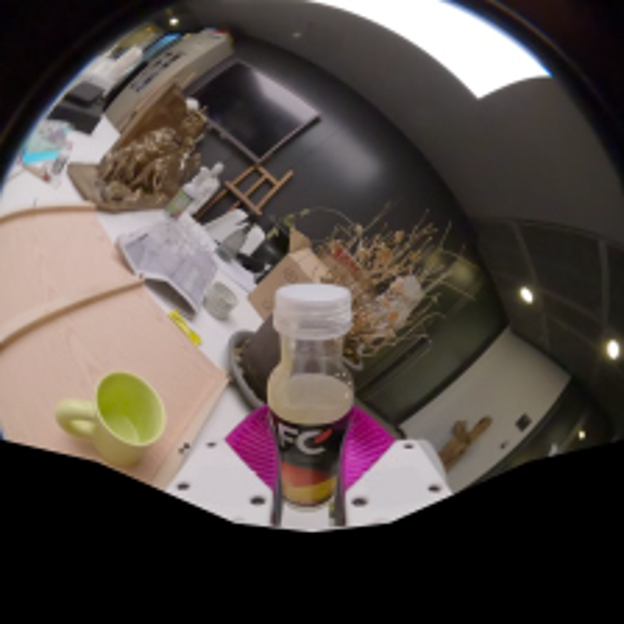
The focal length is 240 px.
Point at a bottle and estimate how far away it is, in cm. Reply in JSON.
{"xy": [310, 388], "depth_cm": 10.2}
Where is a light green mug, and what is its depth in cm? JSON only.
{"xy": [126, 416], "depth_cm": 19.7}
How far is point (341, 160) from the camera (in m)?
2.220
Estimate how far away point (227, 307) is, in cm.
58.7
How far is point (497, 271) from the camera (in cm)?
266.3
